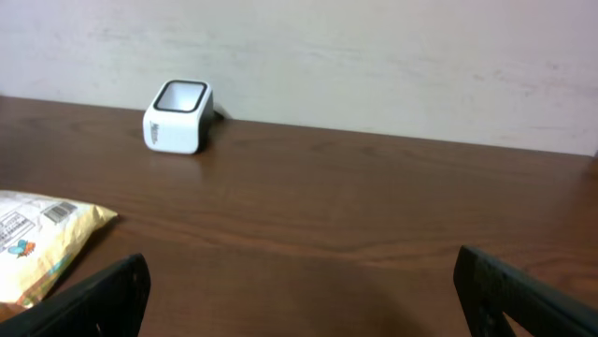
How far does the white barcode scanner sit to either side of the jaws? (in cm)
17.9 cm left
depth of the white barcode scanner
(in cm)
45.7 cm
how far forward must the claw go to be level with the packet
(in cm)
14.7 cm
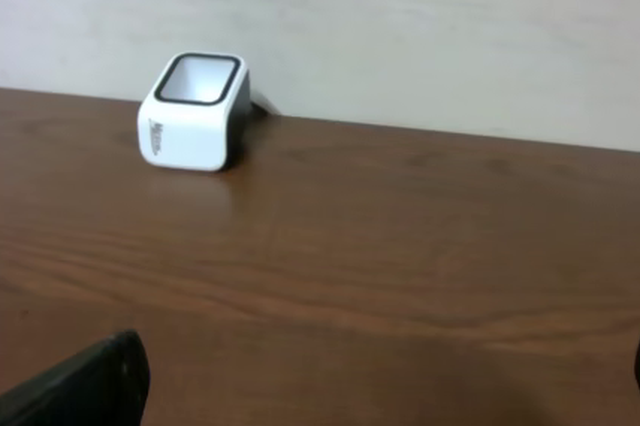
How far does the white barcode scanner sit to either side of the jaws? (in cm)
17.9 cm left
depth of the white barcode scanner
(in cm)
45.7 cm
